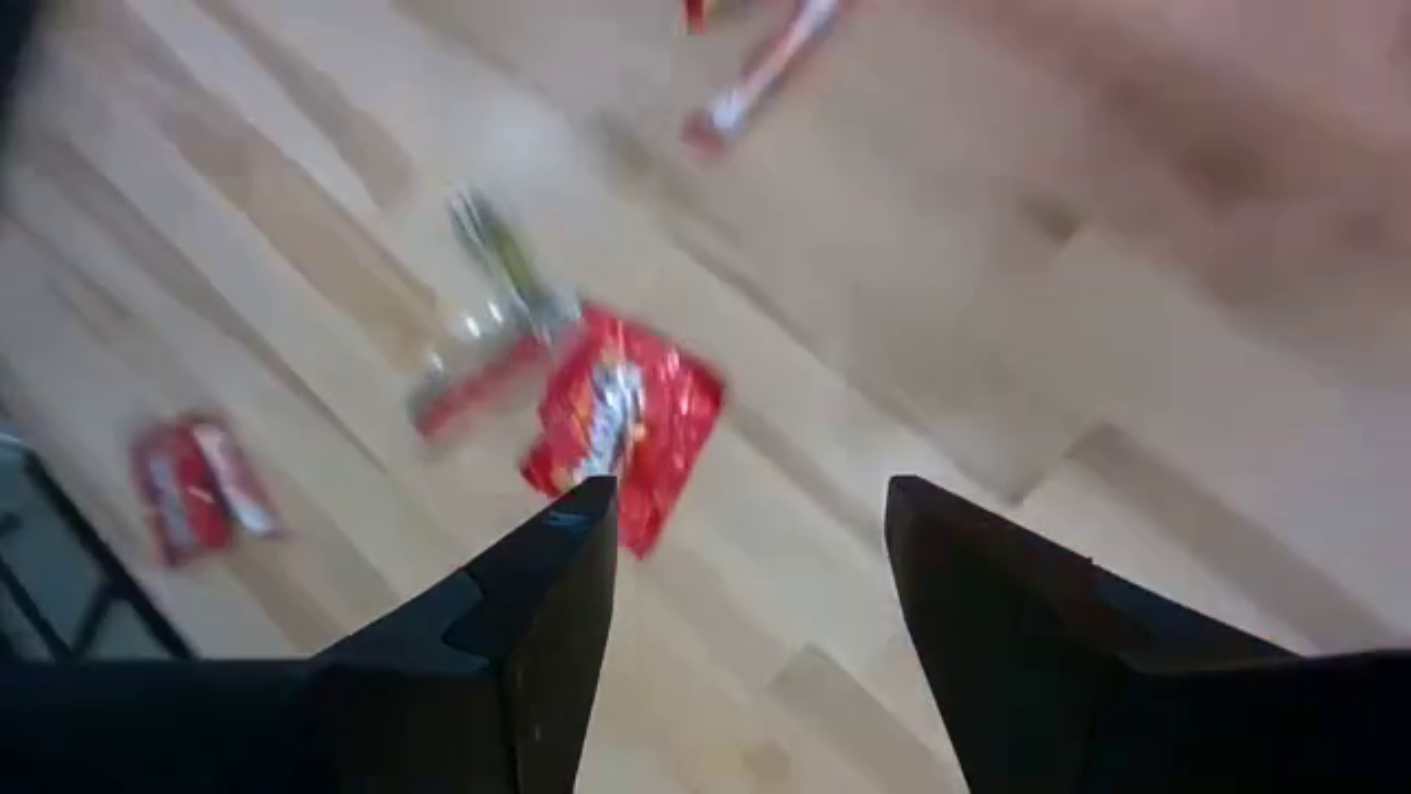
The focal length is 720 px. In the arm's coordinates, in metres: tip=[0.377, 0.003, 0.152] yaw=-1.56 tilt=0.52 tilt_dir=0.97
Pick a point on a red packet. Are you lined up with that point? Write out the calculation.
Red packet: at (633, 395)
Where the gripper would land: (925, 417)
Offset right in the image ≈ -0.112 m
Offset up in the image ≈ 0.004 m
Image right, in the arm's axes = (cos(yaw), sin(yaw)) = (cos(-1.56), sin(-1.56)) = (0.011, -1.000)
Image up, in the arm's axes = (-sin(yaw), cos(yaw)) = (1.000, 0.011)
Move = offset right · image right + offset up · image up = -0.112 · (0.011, -1.000) + 0.004 · (1.000, 0.011) = (0.003, 0.112) m
New position = tip + move = (0.377, 0.003) + (0.003, 0.112) = (0.380, 0.115) m
Length of the move = √(0.003² + 0.112²) = 0.112 m
Lined up (within 0.02 m)? 0.112 ≥ 0.02, so no
